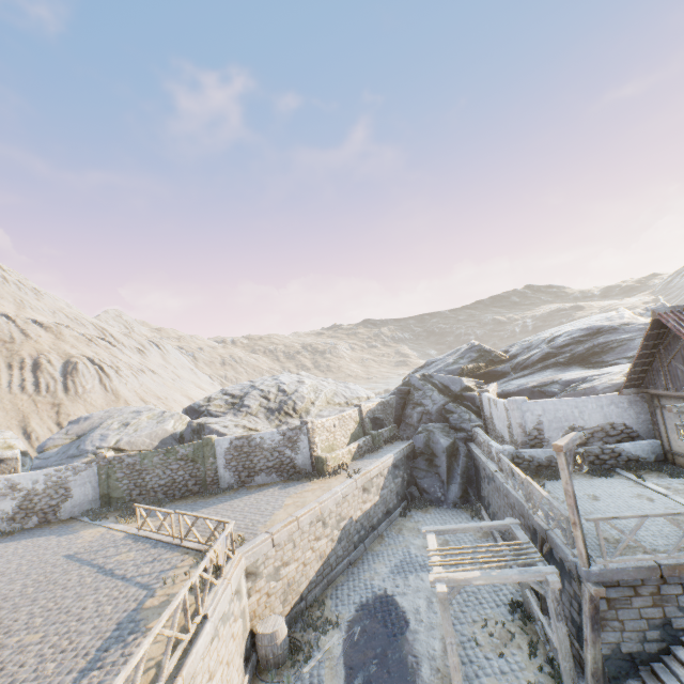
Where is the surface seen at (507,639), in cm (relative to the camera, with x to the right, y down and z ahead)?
(511, 921, 1059)

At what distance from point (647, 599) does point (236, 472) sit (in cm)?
1821

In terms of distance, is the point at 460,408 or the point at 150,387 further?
the point at 150,387

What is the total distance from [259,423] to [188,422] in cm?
492

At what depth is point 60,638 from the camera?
29.2 ft

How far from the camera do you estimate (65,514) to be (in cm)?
1959

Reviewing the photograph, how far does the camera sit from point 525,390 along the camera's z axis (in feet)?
77.6

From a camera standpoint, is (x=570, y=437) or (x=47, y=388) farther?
(x=47, y=388)

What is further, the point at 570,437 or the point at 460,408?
the point at 460,408

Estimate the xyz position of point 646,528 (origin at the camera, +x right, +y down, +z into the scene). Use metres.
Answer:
(8.50, 5.21, 9.56)

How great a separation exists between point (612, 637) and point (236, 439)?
1776 centimetres

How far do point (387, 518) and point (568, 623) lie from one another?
11.2m

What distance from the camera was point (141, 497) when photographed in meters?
20.1

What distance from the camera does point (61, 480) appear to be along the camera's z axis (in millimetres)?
19766

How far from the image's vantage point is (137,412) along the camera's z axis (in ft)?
89.6

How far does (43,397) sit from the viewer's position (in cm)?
4066

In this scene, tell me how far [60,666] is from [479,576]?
10247 mm

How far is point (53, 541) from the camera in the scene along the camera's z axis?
1622 centimetres

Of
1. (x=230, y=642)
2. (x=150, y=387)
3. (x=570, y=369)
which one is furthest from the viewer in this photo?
(x=150, y=387)

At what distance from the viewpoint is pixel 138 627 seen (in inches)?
347

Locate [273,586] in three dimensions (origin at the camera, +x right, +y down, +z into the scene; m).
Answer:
(-2.53, 8.95, 12.54)

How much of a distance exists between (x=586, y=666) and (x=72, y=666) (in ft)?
39.8

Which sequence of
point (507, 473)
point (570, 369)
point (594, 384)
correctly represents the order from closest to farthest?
1. point (507, 473)
2. point (594, 384)
3. point (570, 369)
